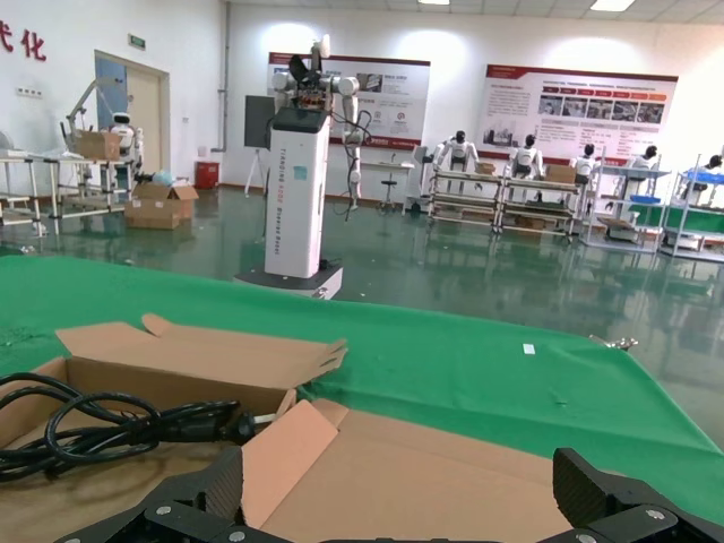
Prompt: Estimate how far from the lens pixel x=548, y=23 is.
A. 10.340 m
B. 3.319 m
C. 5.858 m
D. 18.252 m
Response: C. 5.858 m

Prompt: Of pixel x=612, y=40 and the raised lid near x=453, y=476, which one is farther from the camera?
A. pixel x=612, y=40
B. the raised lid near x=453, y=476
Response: A. pixel x=612, y=40

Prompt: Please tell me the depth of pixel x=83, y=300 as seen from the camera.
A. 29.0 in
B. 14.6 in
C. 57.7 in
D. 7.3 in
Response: A. 29.0 in

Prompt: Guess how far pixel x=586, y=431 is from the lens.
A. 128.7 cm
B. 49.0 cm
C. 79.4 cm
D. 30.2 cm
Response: B. 49.0 cm

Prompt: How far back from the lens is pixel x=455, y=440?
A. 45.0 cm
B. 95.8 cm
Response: A. 45.0 cm

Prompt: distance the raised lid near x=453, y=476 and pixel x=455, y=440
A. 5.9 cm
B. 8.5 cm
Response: A. 5.9 cm

